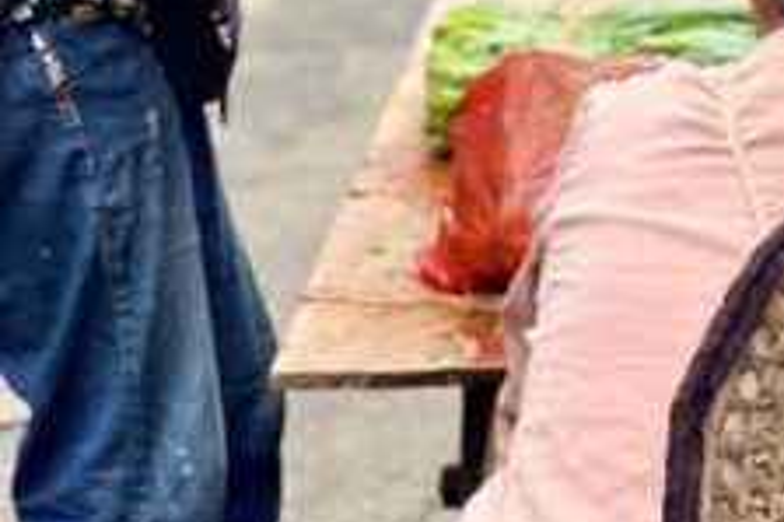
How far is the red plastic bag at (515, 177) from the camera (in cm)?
338.3
